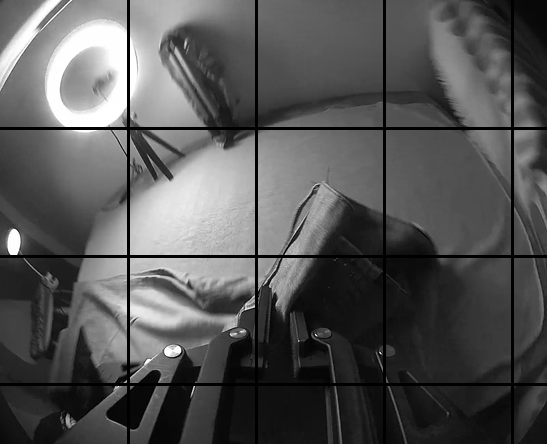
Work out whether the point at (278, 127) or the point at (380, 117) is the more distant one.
the point at (278, 127)

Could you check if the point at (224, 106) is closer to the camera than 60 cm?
yes

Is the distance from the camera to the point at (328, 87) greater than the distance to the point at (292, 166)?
yes

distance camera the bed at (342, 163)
~31.0 cm

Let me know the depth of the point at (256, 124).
~46.2 cm

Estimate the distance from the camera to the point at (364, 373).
~6.1 cm

